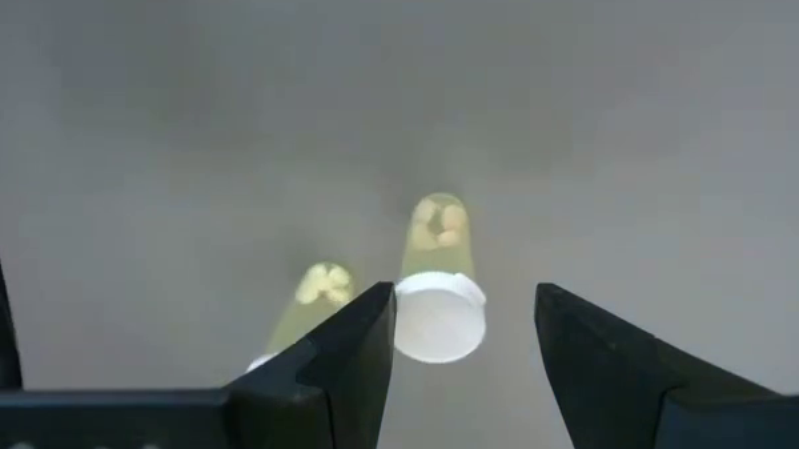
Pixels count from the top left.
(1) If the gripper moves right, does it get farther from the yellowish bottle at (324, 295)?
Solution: Yes.
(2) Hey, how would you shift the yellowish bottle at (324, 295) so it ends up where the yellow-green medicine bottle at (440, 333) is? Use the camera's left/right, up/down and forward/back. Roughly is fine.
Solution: 0.04 metres to the right, 0.00 metres down and 0.06 metres back.
